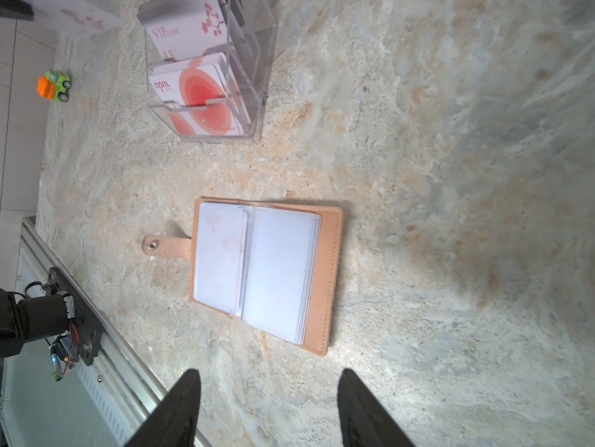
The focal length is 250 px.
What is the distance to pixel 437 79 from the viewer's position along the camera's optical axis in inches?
6.89

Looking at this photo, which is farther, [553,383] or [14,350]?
[14,350]

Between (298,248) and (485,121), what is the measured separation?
0.441 ft

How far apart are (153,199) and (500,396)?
35.7 cm

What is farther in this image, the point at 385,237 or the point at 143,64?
the point at 143,64

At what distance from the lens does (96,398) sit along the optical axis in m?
0.340

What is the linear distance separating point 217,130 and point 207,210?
73 millimetres

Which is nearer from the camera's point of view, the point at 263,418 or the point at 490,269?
the point at 490,269

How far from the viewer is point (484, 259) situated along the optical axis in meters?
0.161

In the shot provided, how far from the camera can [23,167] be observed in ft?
1.631

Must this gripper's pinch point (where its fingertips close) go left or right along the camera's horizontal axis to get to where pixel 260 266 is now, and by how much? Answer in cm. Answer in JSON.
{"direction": "left", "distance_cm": 2.1}

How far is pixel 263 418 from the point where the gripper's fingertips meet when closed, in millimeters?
173

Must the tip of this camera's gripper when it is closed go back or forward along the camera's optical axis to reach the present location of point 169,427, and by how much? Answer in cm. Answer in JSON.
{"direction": "back", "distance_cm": 3.2}

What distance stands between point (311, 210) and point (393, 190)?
0.058 metres

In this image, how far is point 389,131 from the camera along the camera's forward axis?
0.185m

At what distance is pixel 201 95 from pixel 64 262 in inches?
17.26

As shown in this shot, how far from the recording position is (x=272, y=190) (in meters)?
0.226

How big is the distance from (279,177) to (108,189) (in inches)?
11.89

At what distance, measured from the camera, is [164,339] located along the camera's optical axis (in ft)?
0.928

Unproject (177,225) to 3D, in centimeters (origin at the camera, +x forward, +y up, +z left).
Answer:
(28.1, -0.3, 14.4)

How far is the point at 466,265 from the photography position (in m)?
0.165

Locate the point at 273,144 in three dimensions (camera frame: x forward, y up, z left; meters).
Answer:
(0.226, 0.065, 0.023)

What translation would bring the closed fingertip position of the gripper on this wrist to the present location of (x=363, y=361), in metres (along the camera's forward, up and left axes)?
(0.095, -0.039, -0.059)

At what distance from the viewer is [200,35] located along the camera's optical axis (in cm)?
19.8

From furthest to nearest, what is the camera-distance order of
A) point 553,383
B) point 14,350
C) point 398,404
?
point 14,350, point 398,404, point 553,383

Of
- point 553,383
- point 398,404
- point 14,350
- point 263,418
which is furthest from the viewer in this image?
point 14,350

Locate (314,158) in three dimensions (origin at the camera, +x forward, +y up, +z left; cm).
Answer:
(20.9, 4.8, -1.2)
